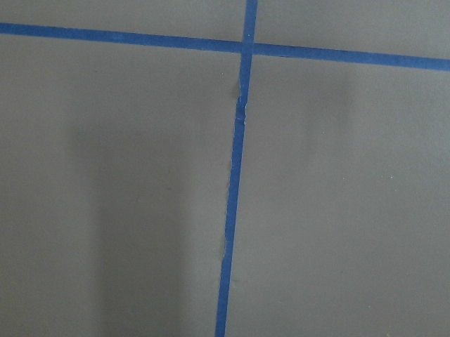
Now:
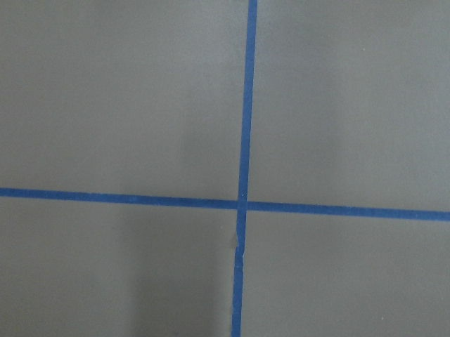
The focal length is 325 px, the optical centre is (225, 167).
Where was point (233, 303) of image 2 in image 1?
[232, 158]
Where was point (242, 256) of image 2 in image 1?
[244, 107]
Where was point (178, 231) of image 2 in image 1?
[171, 76]
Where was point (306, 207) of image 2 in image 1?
[321, 52]
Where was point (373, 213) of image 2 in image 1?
[397, 61]
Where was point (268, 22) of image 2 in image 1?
out of view
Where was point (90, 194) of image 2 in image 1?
[66, 29]
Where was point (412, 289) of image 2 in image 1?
[428, 147]
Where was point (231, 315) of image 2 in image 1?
[230, 170]
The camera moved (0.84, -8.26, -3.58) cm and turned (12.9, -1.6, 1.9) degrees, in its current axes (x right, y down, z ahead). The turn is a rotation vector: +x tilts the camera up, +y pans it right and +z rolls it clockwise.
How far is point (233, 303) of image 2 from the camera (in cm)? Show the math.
Same point in image 1: (232, 158)
Lens distortion: small
With the camera's turn undone = (232, 158) rotated by (-12.9, 1.6, -1.9) degrees = (242, 232)
Shift in y = 232 - 303 = -71 px
Pixels from centre = 232 - 167 = 65 px
Depth = (focal length · move down - pixels from centre · move ahead) / shift = (325 · (-8.26) - 65 · (-3.58)) / (-71) = (-2684.5 - (-232.7)) / (-71) = -2451.8 / (-71) = 34.5 cm
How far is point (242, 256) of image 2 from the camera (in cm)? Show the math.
Same point in image 1: (244, 107)
Lens distortion: small
With the camera's turn undone = (244, 107) rotated by (-12.9, 1.6, -1.9) degrees = (252, 180)
Shift in y = 180 - 256 = -76 px
Pixels from centre = 180 - 167 = 13 px
Depth = (focal length · move down - pixels from centre · move ahead) / shift = (325 · (-8.26) - 13 · (-3.58)) / (-76) = (-2684.5 - (-46.54)) / (-76) = -2637.96 / (-76) = 34.7 cm
